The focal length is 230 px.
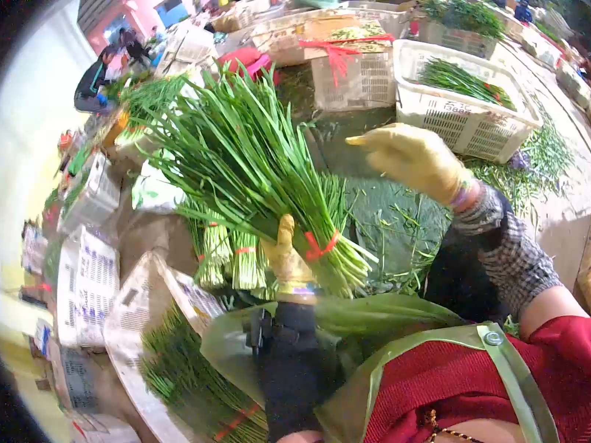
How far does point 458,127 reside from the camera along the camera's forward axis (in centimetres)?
66.9

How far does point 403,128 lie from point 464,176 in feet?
0.315

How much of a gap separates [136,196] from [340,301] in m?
1.010

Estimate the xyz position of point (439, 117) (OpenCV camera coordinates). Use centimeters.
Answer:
(52.9, -39.8, 66.4)

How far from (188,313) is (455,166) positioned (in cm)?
59.0

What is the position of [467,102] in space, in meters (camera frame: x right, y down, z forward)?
(0.593, -0.428, 0.548)

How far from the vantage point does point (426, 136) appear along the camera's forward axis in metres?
0.215

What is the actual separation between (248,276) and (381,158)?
56.1 cm

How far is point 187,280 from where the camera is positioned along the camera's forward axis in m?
0.662

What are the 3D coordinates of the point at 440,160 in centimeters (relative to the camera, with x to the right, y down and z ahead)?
(15.8, -6.9, 20.8)

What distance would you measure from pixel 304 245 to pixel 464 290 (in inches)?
22.91

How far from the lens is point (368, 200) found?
853mm

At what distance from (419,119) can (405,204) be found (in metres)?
0.342

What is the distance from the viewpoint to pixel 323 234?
37.7 cm

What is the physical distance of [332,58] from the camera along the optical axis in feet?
2.397

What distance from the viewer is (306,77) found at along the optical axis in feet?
4.184

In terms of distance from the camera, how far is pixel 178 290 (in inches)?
20.13

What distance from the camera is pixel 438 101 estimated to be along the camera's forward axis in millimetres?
603
